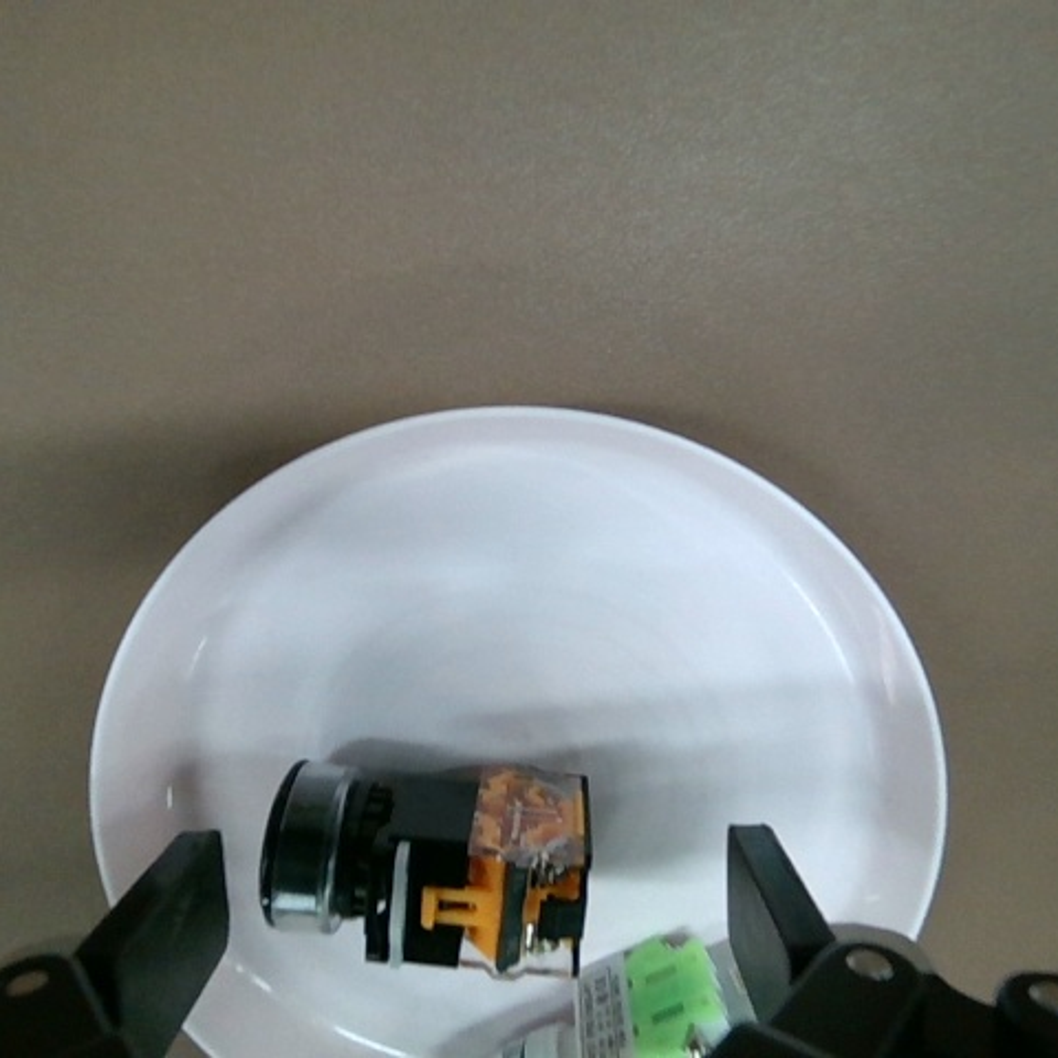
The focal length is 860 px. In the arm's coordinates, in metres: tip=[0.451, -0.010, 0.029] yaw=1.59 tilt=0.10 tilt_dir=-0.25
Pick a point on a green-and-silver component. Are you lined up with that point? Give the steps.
Green-and-silver component: at (646, 992)
Spot straight below the gripper: (479, 814)
Offset right in the image ≈ 0.036 m
Offset up in the image ≈ -0.053 m
Image right, in the arm's axes = (cos(yaw), sin(yaw)) = (cos(1.59), sin(1.59)) = (-0.019, 1.000)
Image up, in the arm's axes = (-sin(yaw), cos(yaw)) = (-1.000, -0.019)
Move = offset right * image right + offset up * image up = 0.036 * (-0.019, 1.000) + (-0.053) * (-1.000, -0.019) = (0.052, 0.037) m
New position = tip + move = (0.451, -0.010) + (0.052, 0.037) = (0.503, 0.027) m
Distance to move = sqrt(0.052^2 + 0.037^2) = 0.064 m
Lined up (within 0.02 m)? 0.064 >= 0.02, so no
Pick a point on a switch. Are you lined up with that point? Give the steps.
Switch: at (441, 862)
Spot straight below the gripper: (479, 814)
Offset right in the image ≈ -0.007 m
Offset up in the image ≈ -0.007 m
Image right, in the arm's axes = (cos(yaw), sin(yaw)) = (cos(1.59), sin(1.59)) = (-0.019, 1.000)
Image up, in the arm's axes = (-sin(yaw), cos(yaw)) = (-1.000, -0.019)
Move = offset right * image right + offset up * image up = -0.007 * (-0.019, 1.000) + (-0.007) * (-1.000, -0.019) = (0.007, -0.007) m
New position = tip + move = (0.451, -0.010) + (0.007, -0.007) = (0.458, -0.017) m
Distance to move = sqrt(0.007^2 + (-0.007)^2) = 0.010 m
Lined up (within 0.02 m)? 0.010 < 0.02, so yes
